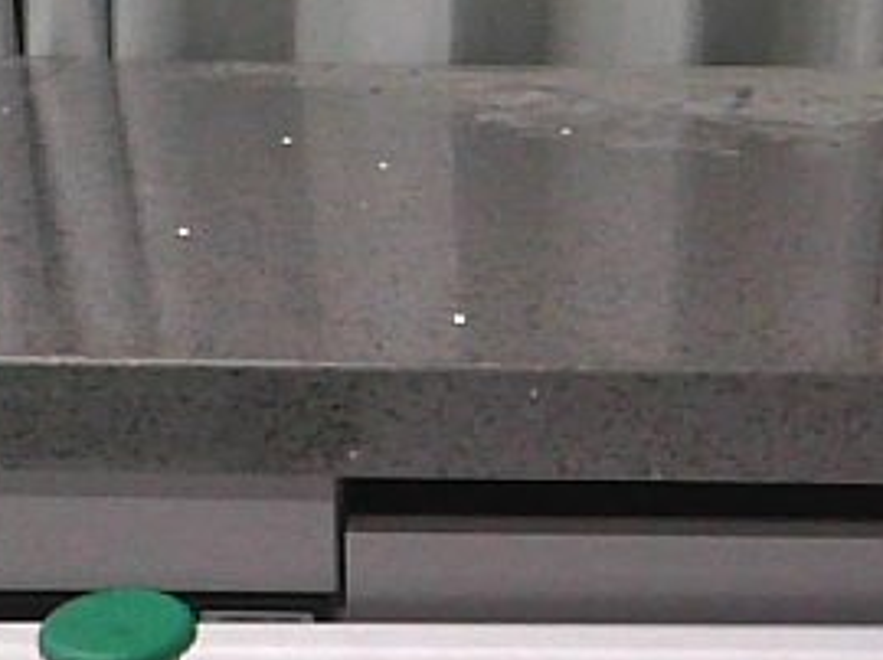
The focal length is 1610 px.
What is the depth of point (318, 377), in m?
0.516
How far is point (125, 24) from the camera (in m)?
1.072
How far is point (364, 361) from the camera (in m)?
0.520
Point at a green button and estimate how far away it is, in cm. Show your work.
Location: (122, 632)
Edges: (40, 635), (194, 635)
Apparent span = 194 - 40 = 154 px
True span ≈ 3.7 cm
Depth = focal length * true span / apparent span = 1610 * 3.7 / 154 = 38.7 cm
